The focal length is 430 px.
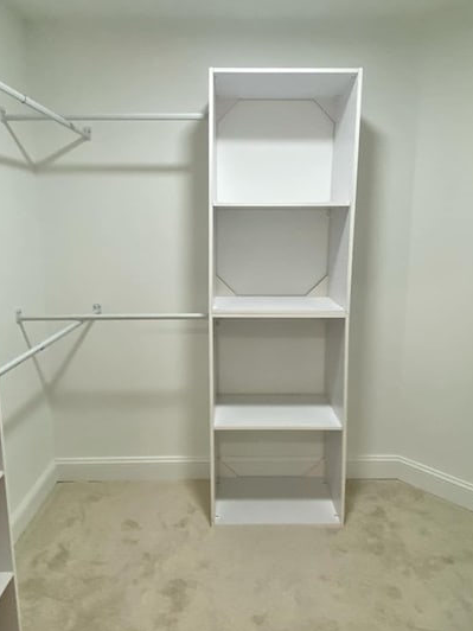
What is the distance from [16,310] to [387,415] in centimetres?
205

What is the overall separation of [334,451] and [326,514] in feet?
1.01

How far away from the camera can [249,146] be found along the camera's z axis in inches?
85.3

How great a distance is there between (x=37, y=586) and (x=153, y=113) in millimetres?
2179

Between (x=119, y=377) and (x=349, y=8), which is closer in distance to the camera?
(x=349, y=8)

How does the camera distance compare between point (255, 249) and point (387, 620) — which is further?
point (255, 249)

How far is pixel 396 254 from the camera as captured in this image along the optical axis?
2.31 m

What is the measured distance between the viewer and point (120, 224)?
7.47 ft

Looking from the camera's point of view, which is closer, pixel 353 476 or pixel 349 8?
pixel 349 8

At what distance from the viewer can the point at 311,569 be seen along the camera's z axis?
201 centimetres

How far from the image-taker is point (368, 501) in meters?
2.44

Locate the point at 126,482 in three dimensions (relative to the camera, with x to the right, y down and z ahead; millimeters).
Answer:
(-639, 946, 2604)

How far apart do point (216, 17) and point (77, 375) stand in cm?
201

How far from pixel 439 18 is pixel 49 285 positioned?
2.40 metres

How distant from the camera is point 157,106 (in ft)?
6.99

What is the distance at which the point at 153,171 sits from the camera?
86.8 inches

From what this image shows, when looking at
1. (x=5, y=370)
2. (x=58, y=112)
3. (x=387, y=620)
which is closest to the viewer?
(x=5, y=370)

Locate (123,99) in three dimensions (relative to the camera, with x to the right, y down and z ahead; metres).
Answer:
(-0.58, -1.11, 2.12)

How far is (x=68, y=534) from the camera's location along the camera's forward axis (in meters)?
2.21

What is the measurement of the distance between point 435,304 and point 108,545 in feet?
6.58

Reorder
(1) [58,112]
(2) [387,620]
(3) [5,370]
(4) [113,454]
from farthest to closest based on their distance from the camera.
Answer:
(4) [113,454]
(1) [58,112]
(2) [387,620]
(3) [5,370]

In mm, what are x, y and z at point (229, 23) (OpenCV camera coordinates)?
(-35, -1455, 2026)

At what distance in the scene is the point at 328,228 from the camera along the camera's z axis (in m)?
2.26
